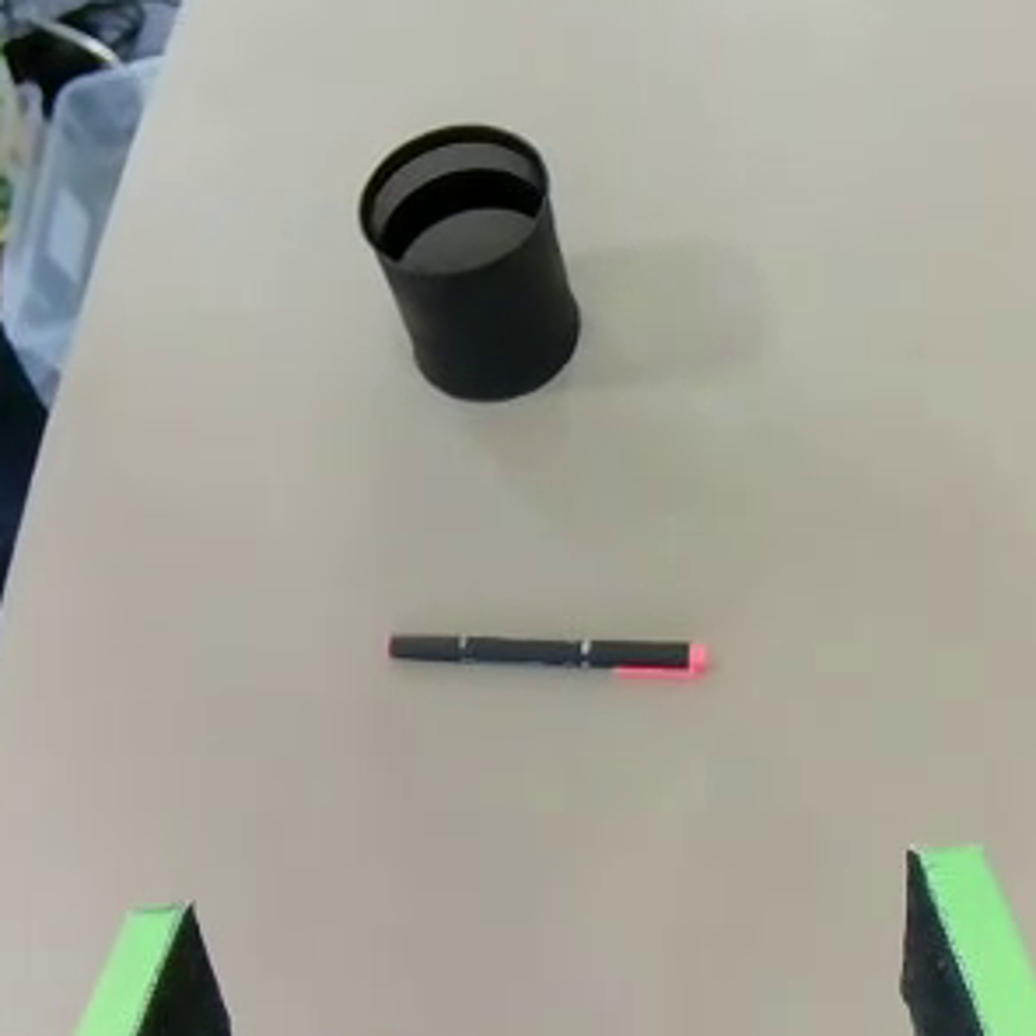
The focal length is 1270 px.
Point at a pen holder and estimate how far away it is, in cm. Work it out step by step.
Location: (453, 208)
Opposite edges: (433, 135), (519, 394)
Span in the image = √((519 - 433)² + (394 - 135)²) = 273 px
Real span ≈ 12.5 cm
Distance = focal length · real span / span in the image = 1270 · 12.5 / 273 = 58.2 cm
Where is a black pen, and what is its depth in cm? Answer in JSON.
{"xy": [617, 656], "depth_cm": 52.1}
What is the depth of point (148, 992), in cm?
13.0
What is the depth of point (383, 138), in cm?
67.7
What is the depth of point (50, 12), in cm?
227.8
